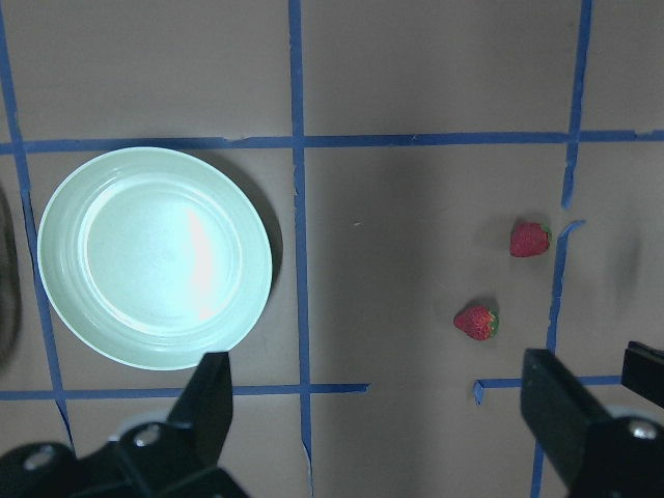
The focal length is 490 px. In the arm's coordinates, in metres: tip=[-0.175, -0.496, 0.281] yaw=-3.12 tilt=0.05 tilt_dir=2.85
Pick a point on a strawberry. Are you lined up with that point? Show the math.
Strawberry: pixel (478, 322)
Spot straight below the gripper: (346, 221)
Gap right in the image ≈ 0.116 m
Gap up in the image ≈ -0.091 m
Image right, in the arm's axes = (cos(yaw), sin(yaw)) = (cos(-3.12), sin(-3.12)) = (-1.000, -0.022)
Image up, in the arm's axes = (-sin(yaw), cos(yaw)) = (0.022, -1.000)
Move = gap right · image right + gap up · image up = 0.116 · (-1.000, -0.022) + (-0.091) · (0.022, -1.000) = (-0.118, 0.088) m
Goal = tip + move = (-0.175, -0.496) + (-0.118, 0.088) = (-0.293, -0.408) m
Distance to move = √((-0.118)² + 0.088²) = 0.147 m
Lined up (within 0.02 m)? 0.147 ≥ 0.02, so no
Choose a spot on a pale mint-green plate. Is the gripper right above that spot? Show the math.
Pale mint-green plate: pixel (156, 256)
Spot straight below the gripper: (346, 221)
Gap right in the image ≈ -0.173 m
Gap up in the image ≈ -0.028 m
Image right, in the arm's axes = (cos(yaw), sin(yaw)) = (cos(-3.12), sin(-3.12)) = (-1.000, -0.022)
Image up, in the arm's axes = (-sin(yaw), cos(yaw)) = (0.022, -1.000)
Move = gap right · image right + gap up · image up = -0.173 · (-1.000, -0.022) + (-0.028) · (0.022, -1.000) = (0.172, 0.032) m
Goal = tip + move = (-0.175, -0.496) + (0.172, 0.032) = (-0.003, -0.464) m
Distance to move = √(0.172² + 0.032²) = 0.175 m
Lined up (within 0.02 m)? 0.175 ≥ 0.02, so no
